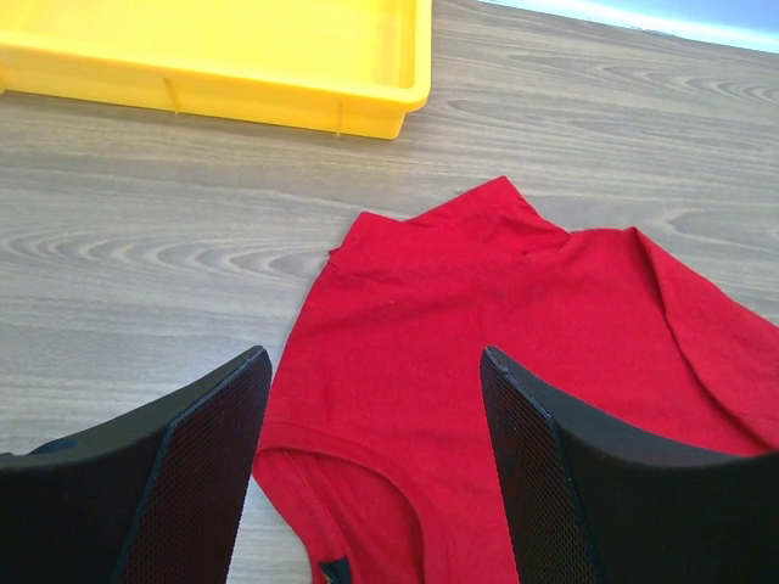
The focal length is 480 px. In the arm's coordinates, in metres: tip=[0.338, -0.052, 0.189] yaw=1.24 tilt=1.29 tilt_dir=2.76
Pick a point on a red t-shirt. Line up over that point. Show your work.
Red t-shirt: at (374, 461)
Where the gripper would land: (342, 432)
Gap right in the image ≈ 0.020 m
Gap up in the image ≈ -0.018 m
Image right, in the arm's axes = (cos(yaw), sin(yaw)) = (cos(1.24), sin(1.24)) = (0.325, 0.946)
Image up, in the arm's axes = (-sin(yaw), cos(yaw)) = (-0.946, 0.325)
Move = gap right * image right + gap up * image up = 0.020 * (0.325, 0.946) + (-0.018) * (-0.946, 0.325) = (0.024, 0.013) m
Goal = tip + move = (0.338, -0.052) + (0.024, 0.013) = (0.362, -0.039) m
Distance to move = sqrt(0.024^2 + 0.013^2) = 0.027 m
Lined up before moving (within 0.02 m)? 0.027 >= 0.02, so no
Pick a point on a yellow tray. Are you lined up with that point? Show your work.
Yellow tray: at (334, 66)
Where the gripper would land: (342, 432)
Gap right in the image ≈ -0.020 m
Gap up in the image ≈ 0.311 m
Image right, in the arm's axes = (cos(yaw), sin(yaw)) = (cos(1.24), sin(1.24)) = (0.325, 0.946)
Image up, in the arm's axes = (-sin(yaw), cos(yaw)) = (-0.946, 0.325)
Move = gap right * image right + gap up * image up = -0.020 * (0.325, 0.946) + 0.311 * (-0.946, 0.325) = (-0.301, 0.082) m
Goal = tip + move = (0.338, -0.052) + (-0.301, 0.082) = (0.037, 0.030) m
Distance to move = sqrt((-0.301)^2 + 0.082^2) = 0.312 m
Lined up (within 0.02 m)? 0.312 >= 0.02, so no
